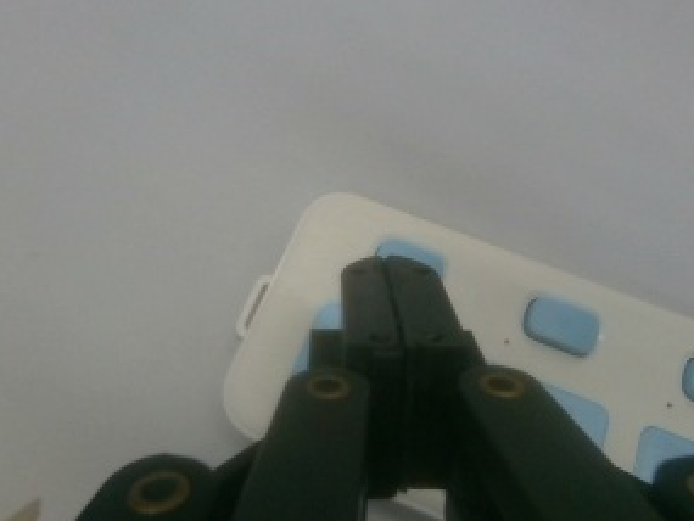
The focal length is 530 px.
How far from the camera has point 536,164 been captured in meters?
0.19

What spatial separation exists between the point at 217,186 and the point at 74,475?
0.10 meters

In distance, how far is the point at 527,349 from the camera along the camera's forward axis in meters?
0.13

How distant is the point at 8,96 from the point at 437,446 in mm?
194

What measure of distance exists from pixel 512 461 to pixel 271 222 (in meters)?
0.13

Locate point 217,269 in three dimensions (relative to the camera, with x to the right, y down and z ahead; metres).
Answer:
(-0.041, 0.003, 0.170)

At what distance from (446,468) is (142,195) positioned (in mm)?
140

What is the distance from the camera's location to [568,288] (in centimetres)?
14.0

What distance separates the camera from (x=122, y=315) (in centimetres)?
16.3

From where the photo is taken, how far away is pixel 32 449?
0.15m

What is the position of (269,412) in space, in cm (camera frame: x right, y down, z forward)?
(-1.9, 3.7, 12.7)

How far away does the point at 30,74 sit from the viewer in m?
0.19

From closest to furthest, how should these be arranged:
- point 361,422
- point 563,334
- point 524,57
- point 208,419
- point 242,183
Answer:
point 361,422, point 563,334, point 208,419, point 242,183, point 524,57

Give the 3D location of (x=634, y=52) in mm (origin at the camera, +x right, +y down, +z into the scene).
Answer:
(112, -81, 207)

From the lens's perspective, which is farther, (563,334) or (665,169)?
(665,169)

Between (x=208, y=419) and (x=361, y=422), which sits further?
(x=208, y=419)

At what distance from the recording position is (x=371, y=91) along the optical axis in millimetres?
195

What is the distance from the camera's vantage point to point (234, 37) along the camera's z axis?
20.1cm

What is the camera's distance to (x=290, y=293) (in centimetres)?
13.8

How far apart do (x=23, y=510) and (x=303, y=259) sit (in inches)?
4.13

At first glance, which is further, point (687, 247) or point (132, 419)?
point (687, 247)

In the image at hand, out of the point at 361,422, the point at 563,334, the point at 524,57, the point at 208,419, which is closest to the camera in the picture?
the point at 361,422

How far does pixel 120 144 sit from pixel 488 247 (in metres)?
0.13
